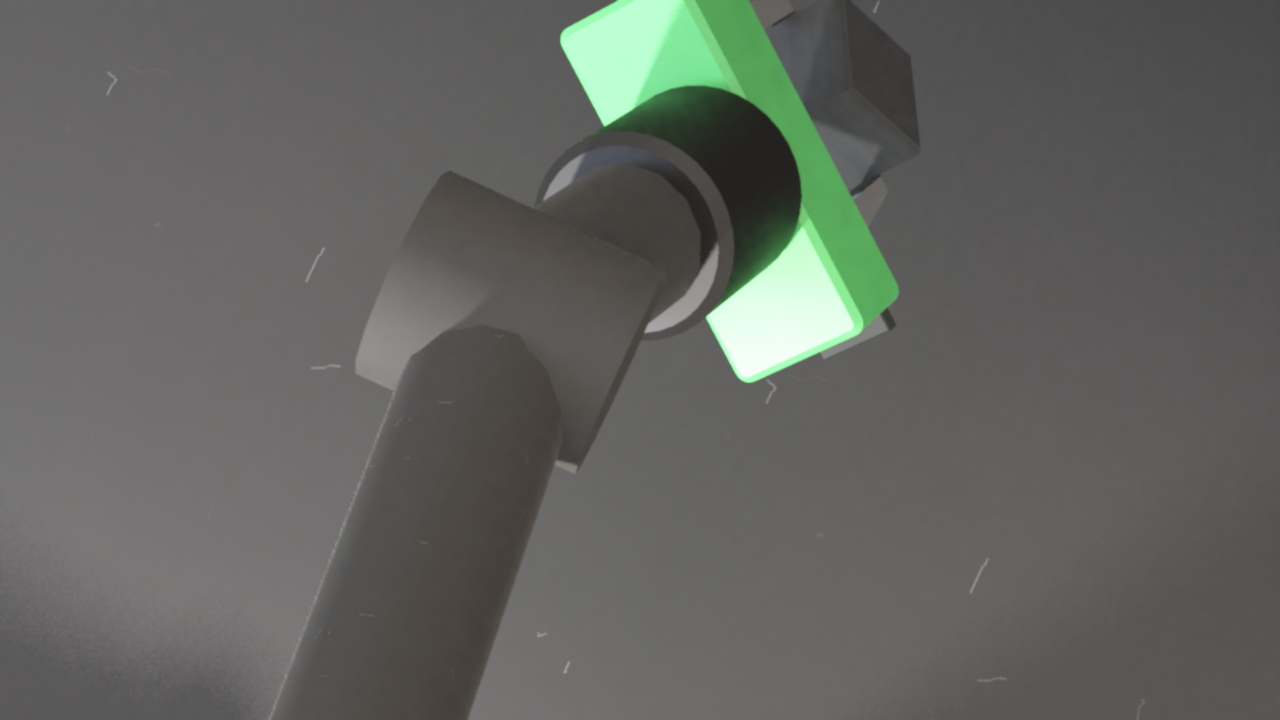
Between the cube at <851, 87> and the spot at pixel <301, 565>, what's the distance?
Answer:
36.0 centimeters
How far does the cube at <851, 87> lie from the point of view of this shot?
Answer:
91.8 centimeters
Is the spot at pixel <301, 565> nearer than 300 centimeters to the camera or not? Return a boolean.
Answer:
true
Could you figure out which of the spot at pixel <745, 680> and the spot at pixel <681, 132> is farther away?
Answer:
the spot at pixel <745, 680>
